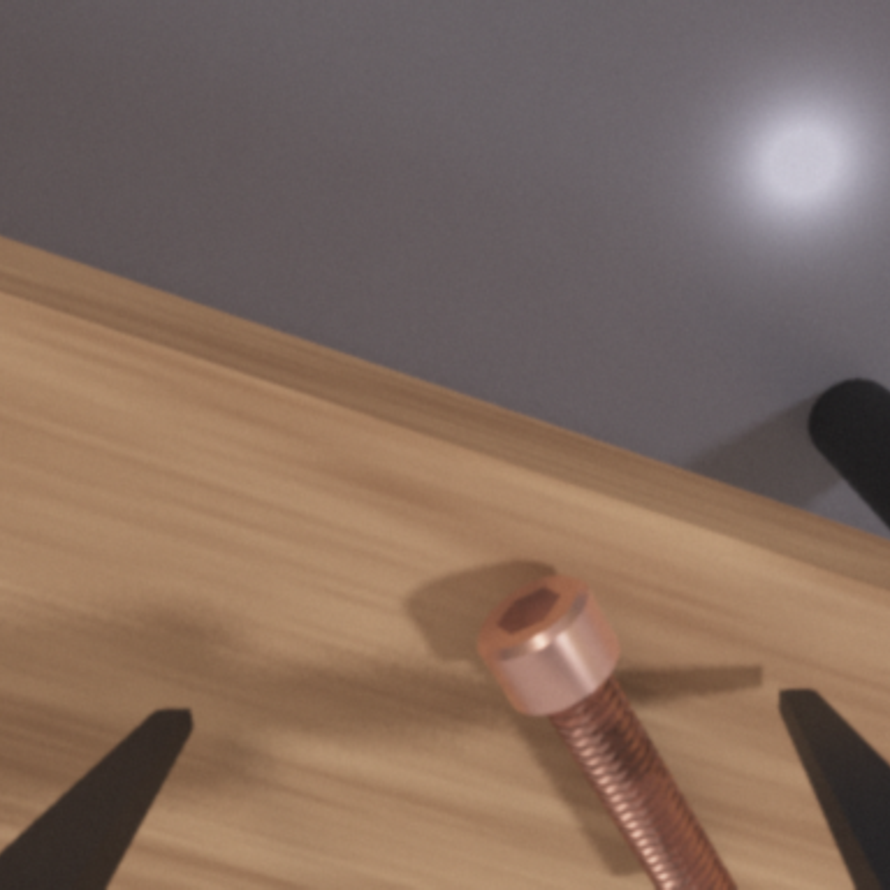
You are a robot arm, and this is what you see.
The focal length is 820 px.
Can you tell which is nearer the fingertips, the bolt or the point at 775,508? The bolt
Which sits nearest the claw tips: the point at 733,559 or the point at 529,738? The point at 529,738
